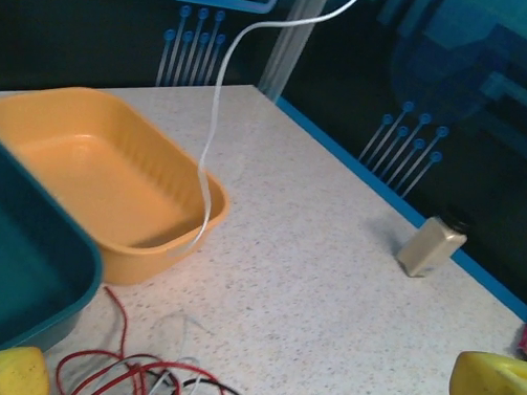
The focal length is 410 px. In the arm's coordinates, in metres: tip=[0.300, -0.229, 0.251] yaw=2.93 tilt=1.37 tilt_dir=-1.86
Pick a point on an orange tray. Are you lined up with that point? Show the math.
Orange tray: pixel (114, 171)
Where the gripper would land if it went straight down: below the image
Gap right in the image ≈ -0.083 m
Gap up in the image ≈ 0.364 m
Image right, in the arm's axes = (cos(yaw), sin(yaw)) = (cos(2.93), sin(2.93)) = (-0.978, 0.210)
Image up, in the arm's axes = (-sin(yaw), cos(yaw)) = (-0.210, -0.978)
Move = gap right × image right + gap up × image up = -0.083 × (-0.978, 0.210) + 0.364 × (-0.210, -0.978) = (0.005, -0.373) m
Target = tip + move = (0.300, -0.229) + (0.005, -0.373) = (0.305, -0.602) m
Distance to move = √(0.005² + (-0.373)²) = 0.373 m
Lined up (within 0.02 m)? 0.373 ≥ 0.02, so no
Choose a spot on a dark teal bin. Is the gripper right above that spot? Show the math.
Dark teal bin: pixel (3, 269)
Where the gripper would land if it went straight down: below the image
Gap right in the image ≈ -0.132 m
Gap up in the image ≈ 0.187 m
Image right, in the arm's axes = (cos(yaw), sin(yaw)) = (cos(2.93), sin(2.93)) = (-0.978, 0.210)
Image up, in the arm's axes = (-sin(yaw), cos(yaw)) = (-0.210, -0.978)
Move = gap right × image right + gap up × image up = -0.132 × (-0.978, 0.210) + 0.187 × (-0.210, -0.978) = (0.090, -0.211) m
Target = tip + move = (0.300, -0.229) + (0.090, -0.211) = (0.390, -0.440) m
Distance to move = √(0.090² + (-0.211)²) = 0.229 m
Lined up (within 0.02 m)? 0.229 ≥ 0.02, so no
